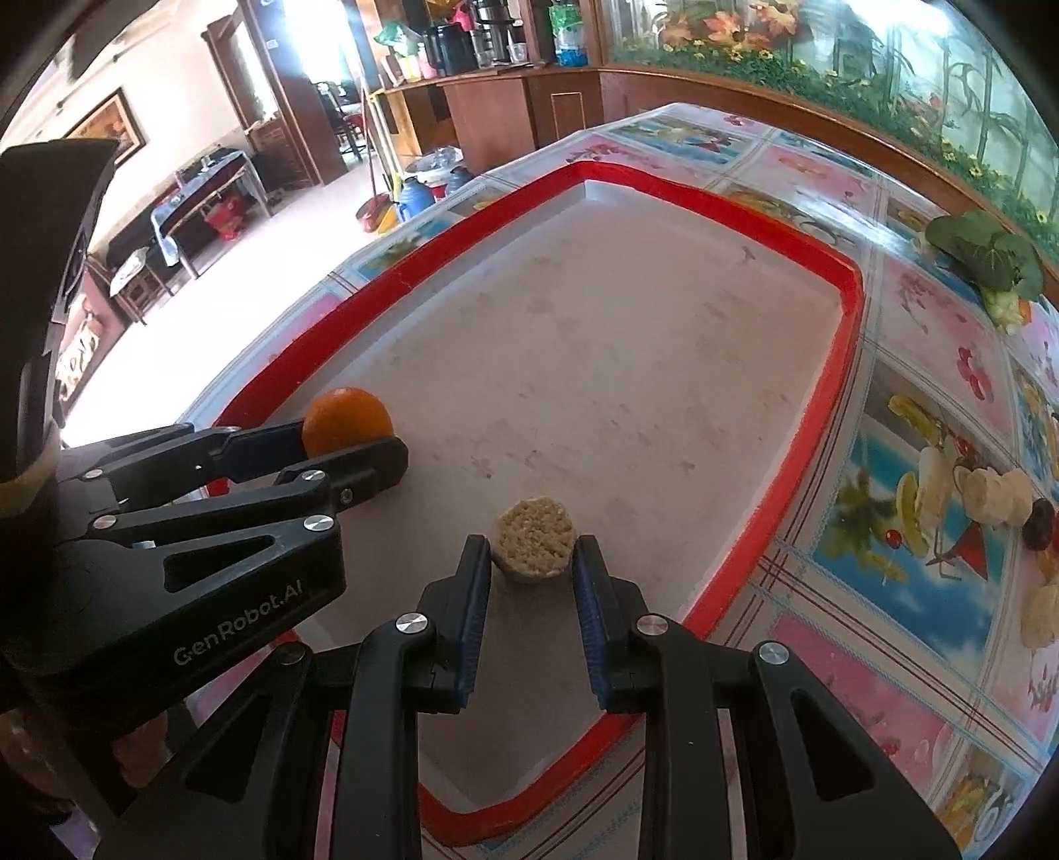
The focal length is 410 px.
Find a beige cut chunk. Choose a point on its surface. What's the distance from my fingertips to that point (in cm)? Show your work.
Where the fingertips would meet: at (529, 554), depth: about 12.9 cm
Beige cut chunk: at (535, 532), depth: about 11.4 cm
Ahead = object depth - fingertip depth = 11.4 - 12.9 = -1.5 cm
Right of the fingertips: about 0.1 cm
Down from the fingertips: about -1.1 cm
Distance = sqrt(ahead^2 + right^2 + down^2) = sqrt((-1.5)^2 + 0.1^2 + (-1.1)^2) = 1.9 cm
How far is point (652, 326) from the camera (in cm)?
17.7
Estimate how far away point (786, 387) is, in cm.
15.0
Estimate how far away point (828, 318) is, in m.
0.165
